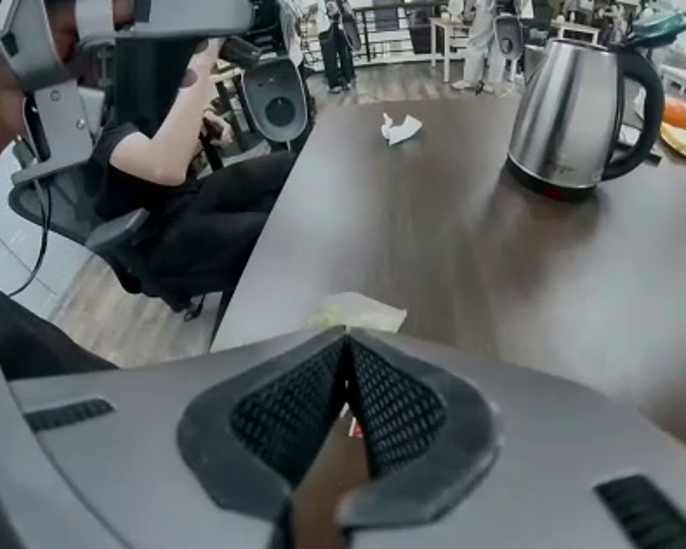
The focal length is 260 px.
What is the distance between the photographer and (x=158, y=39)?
9.0cm

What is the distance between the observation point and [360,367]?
0.108 metres

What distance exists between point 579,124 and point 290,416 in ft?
1.299

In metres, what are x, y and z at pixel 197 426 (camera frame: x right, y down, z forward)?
(-0.031, 0.034, 0.053)

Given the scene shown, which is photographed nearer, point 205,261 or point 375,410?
point 375,410

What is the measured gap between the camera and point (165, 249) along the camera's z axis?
0.654m

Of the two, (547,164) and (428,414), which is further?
(547,164)

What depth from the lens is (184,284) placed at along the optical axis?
706 millimetres

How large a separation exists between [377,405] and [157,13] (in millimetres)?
210

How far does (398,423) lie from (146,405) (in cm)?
7.1

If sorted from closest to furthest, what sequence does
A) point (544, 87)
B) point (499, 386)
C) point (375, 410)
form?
point (499, 386) < point (375, 410) < point (544, 87)

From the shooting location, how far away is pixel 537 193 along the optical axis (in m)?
0.301

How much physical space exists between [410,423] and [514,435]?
0.111 ft

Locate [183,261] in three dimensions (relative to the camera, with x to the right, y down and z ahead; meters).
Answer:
(-0.436, -0.020, 0.670)

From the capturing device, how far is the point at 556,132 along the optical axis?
0.238 meters

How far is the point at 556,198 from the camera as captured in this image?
0.942 ft

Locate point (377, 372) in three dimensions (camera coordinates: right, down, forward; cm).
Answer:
(1.2, 3.6, 9.5)

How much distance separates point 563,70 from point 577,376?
1.099 feet

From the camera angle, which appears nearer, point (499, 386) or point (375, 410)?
point (499, 386)

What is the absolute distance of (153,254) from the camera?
25.63 inches

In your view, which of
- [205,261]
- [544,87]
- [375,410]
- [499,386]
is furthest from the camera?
[205,261]

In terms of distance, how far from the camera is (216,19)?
101 millimetres
